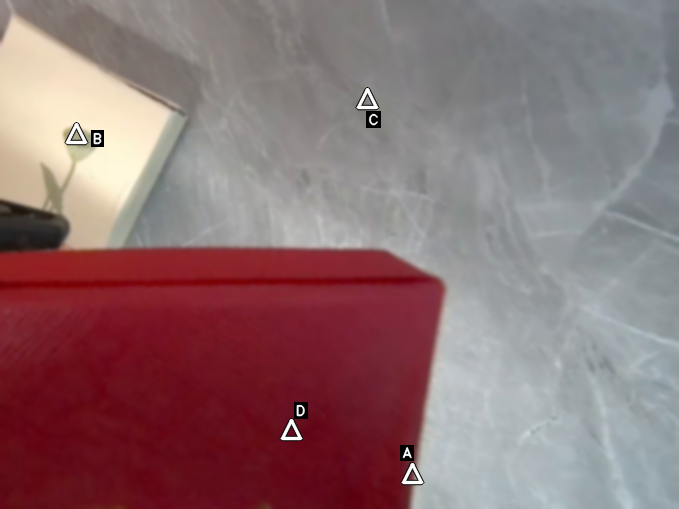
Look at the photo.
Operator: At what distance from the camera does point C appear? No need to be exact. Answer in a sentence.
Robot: In camera coordinates, point C has a depth of 25 centimetres.
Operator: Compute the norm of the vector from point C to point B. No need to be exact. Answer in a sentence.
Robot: The Euclidean distance from point C to point B measures 13 centimetres.
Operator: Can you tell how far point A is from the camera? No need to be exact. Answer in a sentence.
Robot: The estimated depth of point A from the camera is 9 centimetres.
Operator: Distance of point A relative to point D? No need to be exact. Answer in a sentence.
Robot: The actual distance between point D and point A is close to 2 centimetres.
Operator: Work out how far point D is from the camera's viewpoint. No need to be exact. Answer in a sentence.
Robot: The range from the camera to point D is 8 centimetres.
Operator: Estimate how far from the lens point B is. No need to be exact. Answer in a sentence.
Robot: Point B appears at a camera distance of 21 centimetres.
